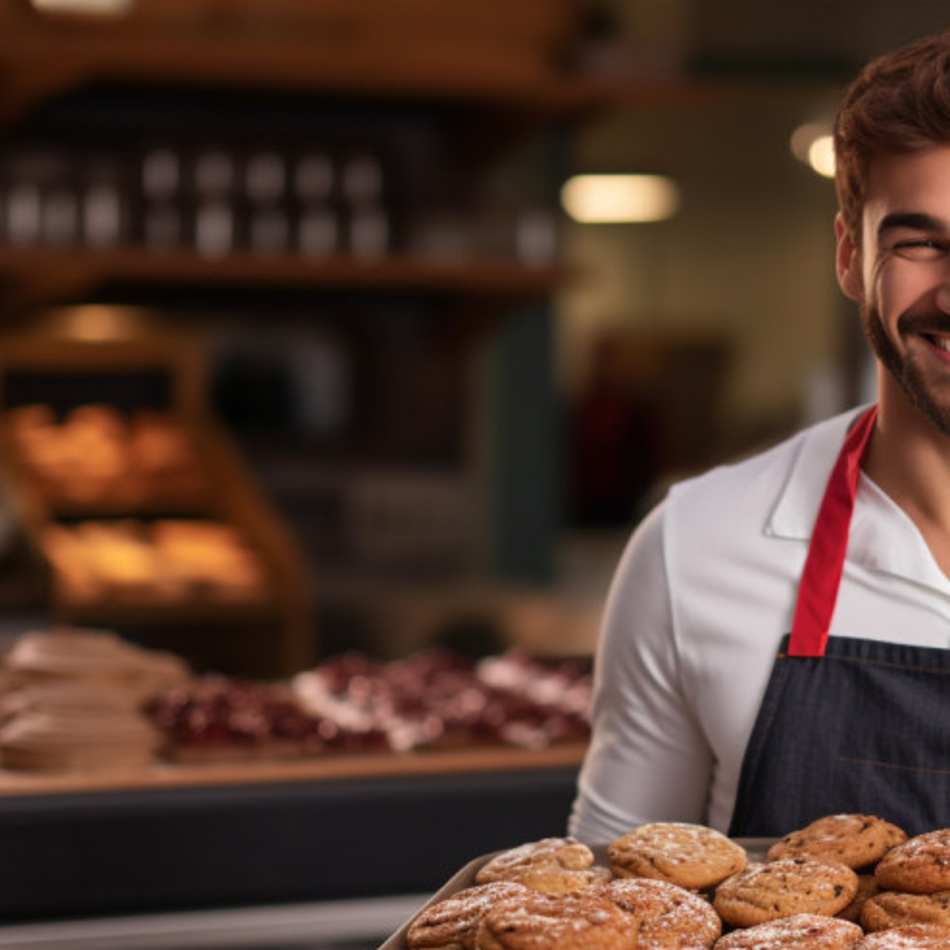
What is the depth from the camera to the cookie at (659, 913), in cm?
150.5
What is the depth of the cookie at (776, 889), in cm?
152.9
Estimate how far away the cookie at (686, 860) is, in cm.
159.9
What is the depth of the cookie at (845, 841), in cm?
161.3
